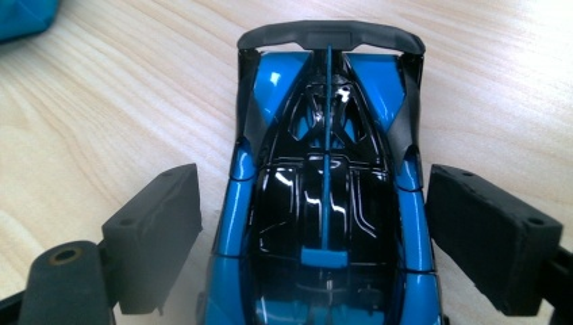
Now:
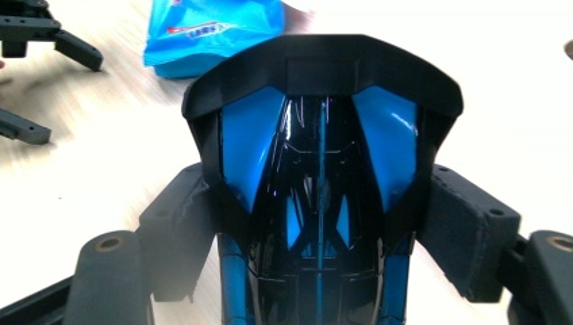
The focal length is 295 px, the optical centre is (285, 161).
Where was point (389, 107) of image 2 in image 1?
moved
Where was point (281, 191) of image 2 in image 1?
moved
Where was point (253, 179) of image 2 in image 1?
moved
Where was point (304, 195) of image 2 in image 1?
moved
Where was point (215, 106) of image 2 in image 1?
moved
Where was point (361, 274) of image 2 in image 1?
moved
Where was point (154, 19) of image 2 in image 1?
out of view
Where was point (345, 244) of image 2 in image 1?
moved
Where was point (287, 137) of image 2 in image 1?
moved
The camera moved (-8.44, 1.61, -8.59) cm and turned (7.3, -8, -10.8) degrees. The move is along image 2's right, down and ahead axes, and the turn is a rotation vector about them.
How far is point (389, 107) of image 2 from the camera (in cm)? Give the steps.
Match in image 1: it moved, so can't triangulate
Depth ≈ 7.2 cm
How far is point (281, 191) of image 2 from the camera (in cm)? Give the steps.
Match in image 1: it moved, so can't triangulate
Depth ≈ 7.6 cm
